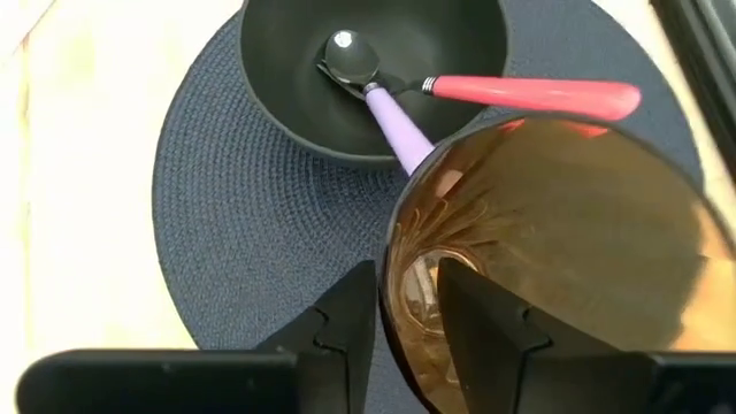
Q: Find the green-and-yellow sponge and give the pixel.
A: No green-and-yellow sponge in view.
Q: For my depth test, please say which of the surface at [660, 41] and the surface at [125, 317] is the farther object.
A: The surface at [660, 41].
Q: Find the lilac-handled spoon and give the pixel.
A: [391, 112]
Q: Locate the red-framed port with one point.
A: Not in the image.
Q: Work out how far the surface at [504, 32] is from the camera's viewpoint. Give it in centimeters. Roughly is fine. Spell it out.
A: Twenty-one centimetres.
